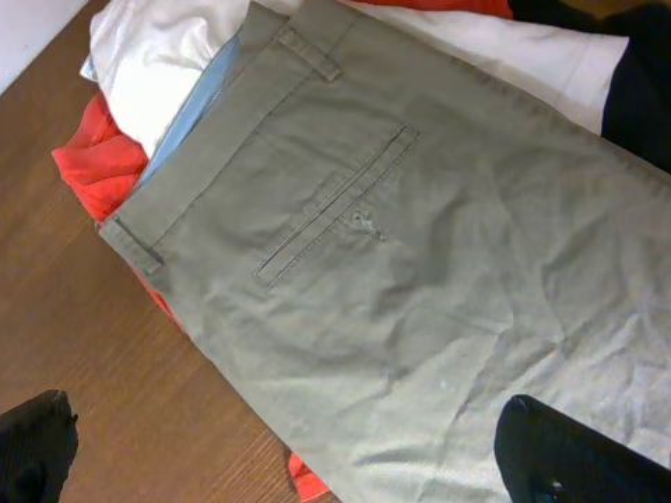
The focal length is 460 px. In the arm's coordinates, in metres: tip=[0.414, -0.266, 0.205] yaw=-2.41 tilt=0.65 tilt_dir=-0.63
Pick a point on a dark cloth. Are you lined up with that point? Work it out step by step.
Dark cloth: at (670, 112)
Where the gripper would land, going straight down: (333, 372)
Offset right in the image ≈ 0.203 m
Offset up in the image ≈ 0.153 m
Image right, in the arm's axes = (cos(yaw), sin(yaw)) = (cos(-2.41), sin(-2.41)) = (-0.744, -0.668)
Image up, in the arm's axes = (-sin(yaw), cos(yaw)) = (0.668, -0.744)
Move = offset right × image right + offset up × image up = 0.203 × (-0.744, -0.668) + 0.153 × (0.668, -0.744) = (-0.049, -0.249) m
New position = tip + move = (0.414, -0.266) + (-0.049, -0.249) = (0.365, -0.515) m
Length of the move = √((-0.049)² + (-0.249)²) = 0.254 m
Lined up (within 0.02 m)? 0.254 ≥ 0.02, so no
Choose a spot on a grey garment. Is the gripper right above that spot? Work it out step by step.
Grey garment: at (418, 257)
Where the gripper would land, going straight down: (333, 372)
Offset right in the image ≈ 0.051 m
Offset up in the image ≈ 0.066 m
Image right, in the arm's axes = (cos(yaw), sin(yaw)) = (cos(-2.41), sin(-2.41)) = (-0.744, -0.668)
Image up, in the arm's axes = (-sin(yaw), cos(yaw)) = (0.668, -0.744)
Move = offset right × image right + offset up × image up = 0.051 × (-0.744, -0.668) + 0.066 × (0.668, -0.744) = (0.006, -0.083) m
New position = tip + move = (0.414, -0.266) + (0.006, -0.083) = (0.420, -0.349) m
Length of the move = √(0.006² + (-0.083)²) = 0.083 m
Lined up (within 0.02 m)? 0.083 ≥ 0.02, so no
